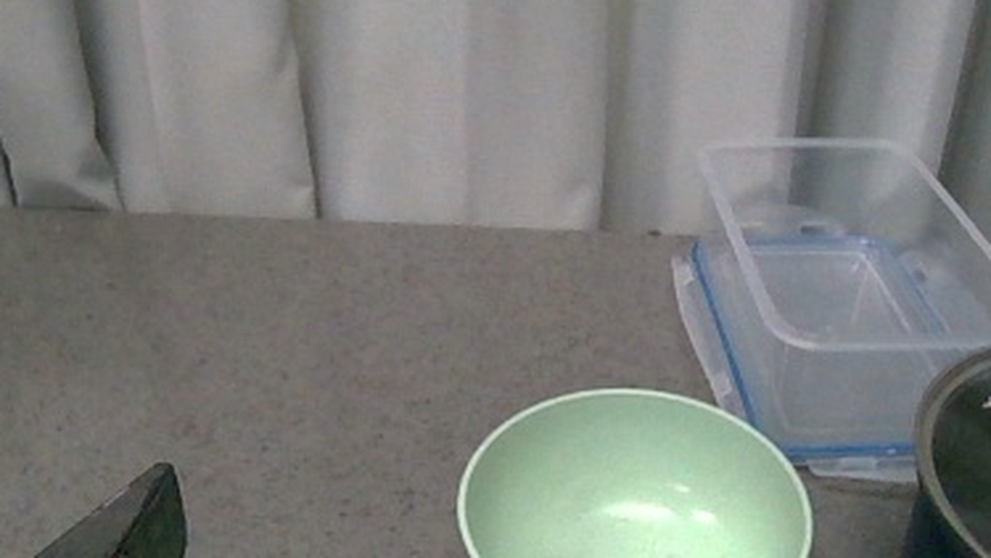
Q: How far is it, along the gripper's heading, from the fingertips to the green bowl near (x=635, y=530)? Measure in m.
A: Still 0.259 m.
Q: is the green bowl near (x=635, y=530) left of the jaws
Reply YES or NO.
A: NO.
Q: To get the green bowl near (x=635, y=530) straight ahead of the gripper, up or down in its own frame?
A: Shift down.
